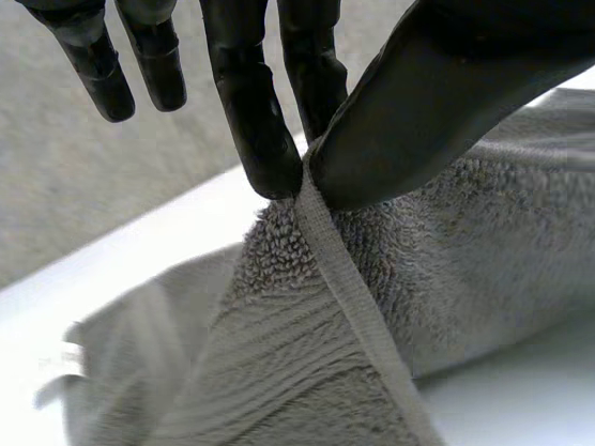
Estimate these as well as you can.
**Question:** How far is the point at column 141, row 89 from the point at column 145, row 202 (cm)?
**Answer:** Roughly 18.5 cm in a straight line.

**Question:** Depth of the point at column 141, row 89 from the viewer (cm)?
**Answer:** Somewhere near 67.6 cm.

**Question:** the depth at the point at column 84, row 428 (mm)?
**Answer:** Estimated at 322 mm.

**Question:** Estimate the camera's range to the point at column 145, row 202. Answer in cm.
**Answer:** Around 71.1 cm.

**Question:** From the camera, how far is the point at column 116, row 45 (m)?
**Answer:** Approximately 0.644 m.

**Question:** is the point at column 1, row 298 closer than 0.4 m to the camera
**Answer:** No

